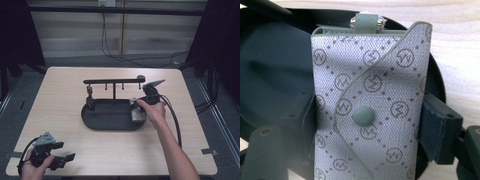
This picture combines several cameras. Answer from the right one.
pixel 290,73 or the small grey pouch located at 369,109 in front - the small grey pouch located at 369,109
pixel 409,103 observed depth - 75 mm
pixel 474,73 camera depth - 125 mm
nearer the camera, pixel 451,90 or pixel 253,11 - pixel 451,90
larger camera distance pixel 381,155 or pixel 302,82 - pixel 302,82
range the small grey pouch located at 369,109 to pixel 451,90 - 86 mm
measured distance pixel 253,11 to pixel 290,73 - 89 mm
